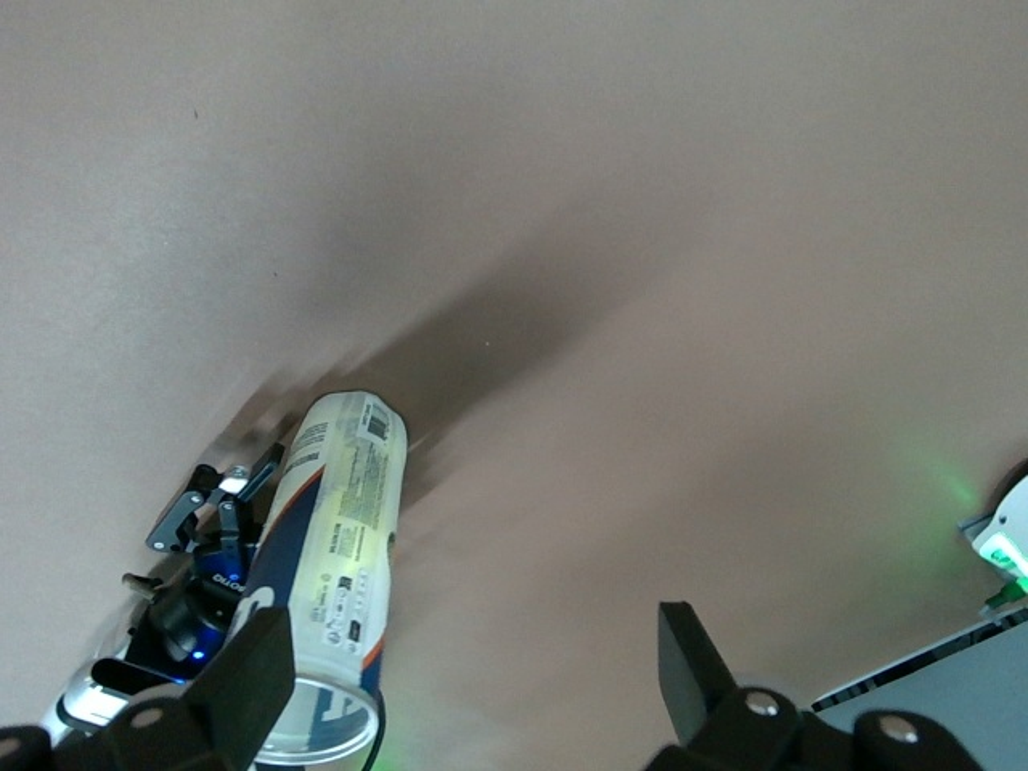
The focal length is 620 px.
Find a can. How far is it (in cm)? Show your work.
Position in the image: (318, 566)
Edges: (251, 571), (388, 586)
Apparent size = √((388 − 251)² + (586 − 571)²) = 138 px
Physical size ≈ 7.0 cm
Depth = focal length × physical size / apparent size = 620 × 7.0 / 138 = 31.4 cm
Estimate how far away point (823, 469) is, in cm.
49.8
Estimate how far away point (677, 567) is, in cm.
56.0
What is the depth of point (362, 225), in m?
0.349
